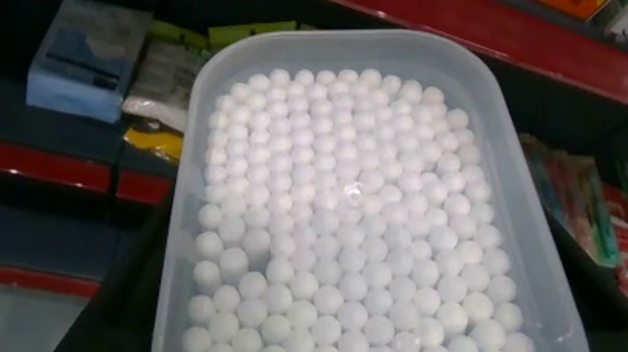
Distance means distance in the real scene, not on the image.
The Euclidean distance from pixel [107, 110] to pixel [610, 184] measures 37.3 in.
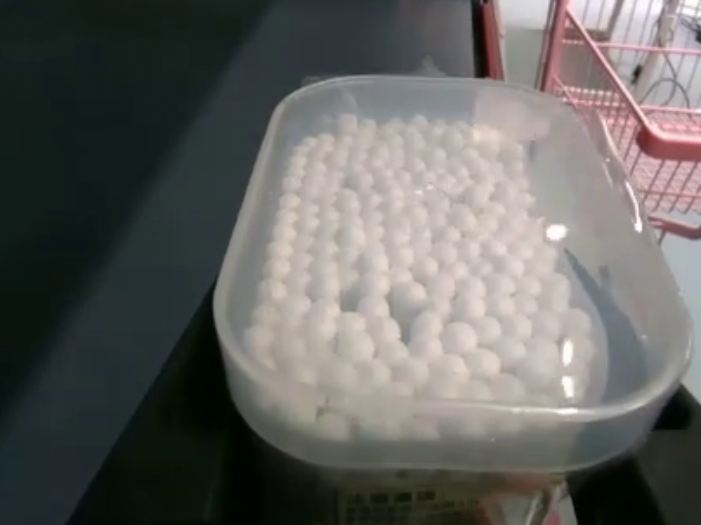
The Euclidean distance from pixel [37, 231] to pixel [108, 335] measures 2.3 in.
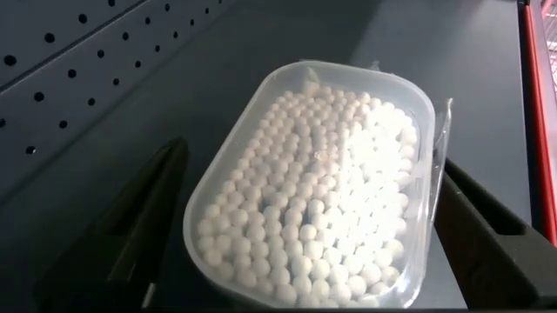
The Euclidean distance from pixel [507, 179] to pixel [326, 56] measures 6.3 in.
